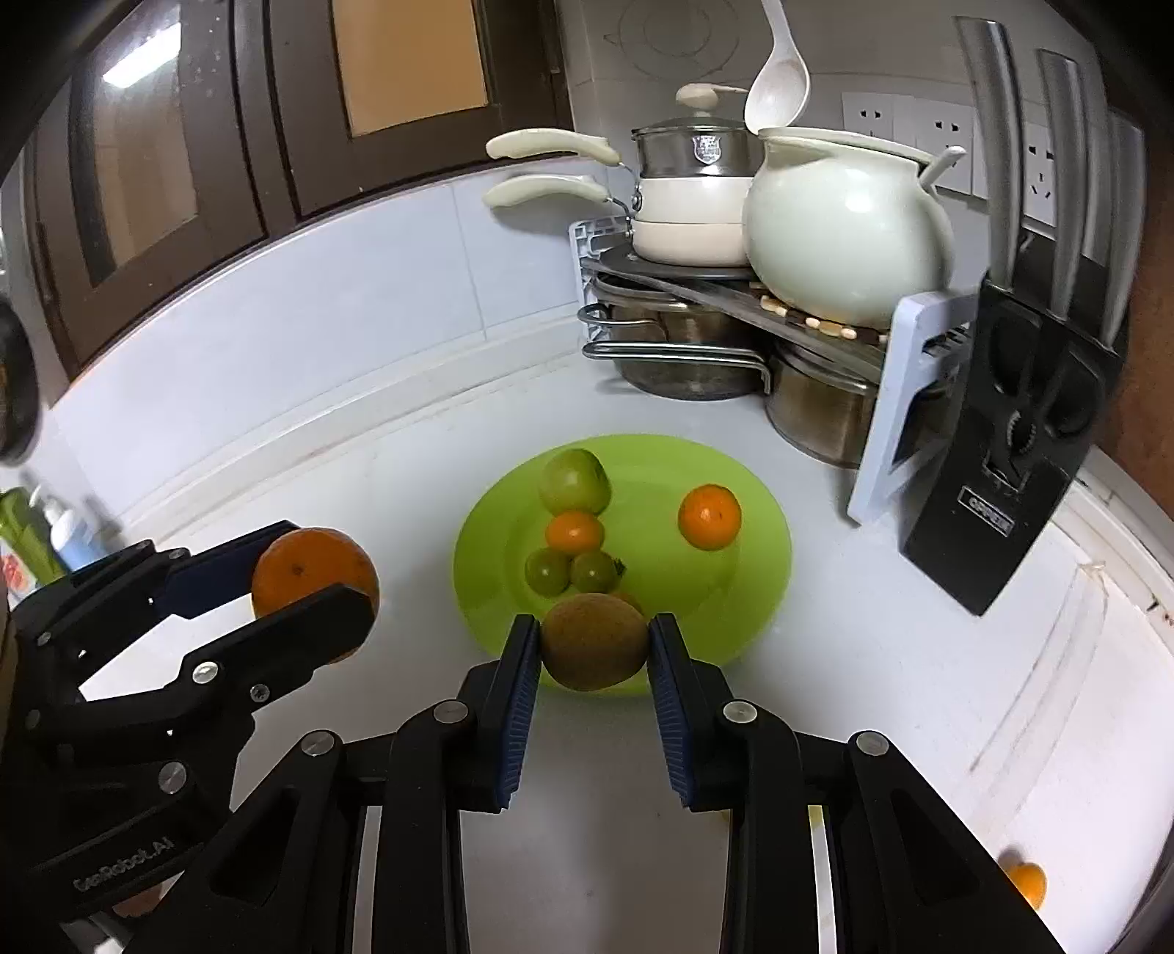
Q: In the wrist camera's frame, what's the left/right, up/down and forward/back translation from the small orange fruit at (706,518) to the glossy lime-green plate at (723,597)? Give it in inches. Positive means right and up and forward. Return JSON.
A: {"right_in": 0.3, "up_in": -1.8, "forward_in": -0.6}
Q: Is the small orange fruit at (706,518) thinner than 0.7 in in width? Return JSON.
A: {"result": false}
